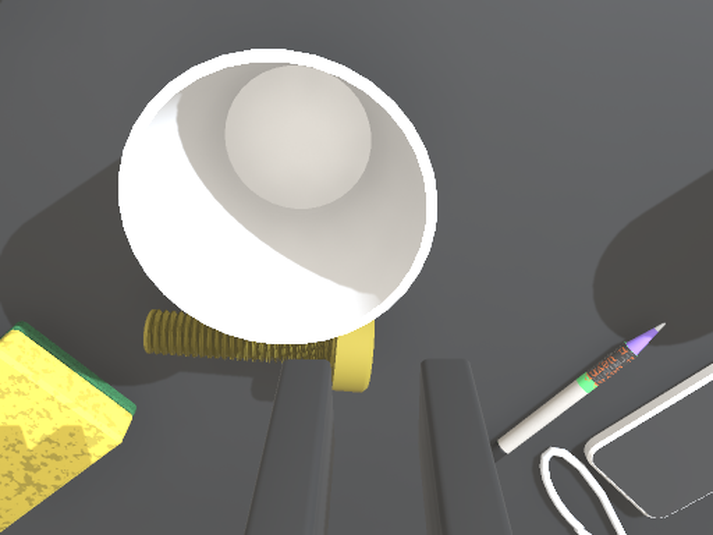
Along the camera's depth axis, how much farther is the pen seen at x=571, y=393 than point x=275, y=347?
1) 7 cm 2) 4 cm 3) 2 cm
2

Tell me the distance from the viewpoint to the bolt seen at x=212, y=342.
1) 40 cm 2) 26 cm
2

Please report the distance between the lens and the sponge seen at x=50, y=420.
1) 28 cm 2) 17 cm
1

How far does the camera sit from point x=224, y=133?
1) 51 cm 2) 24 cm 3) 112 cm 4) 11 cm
2

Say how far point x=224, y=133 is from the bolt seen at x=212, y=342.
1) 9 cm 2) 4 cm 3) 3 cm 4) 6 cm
1

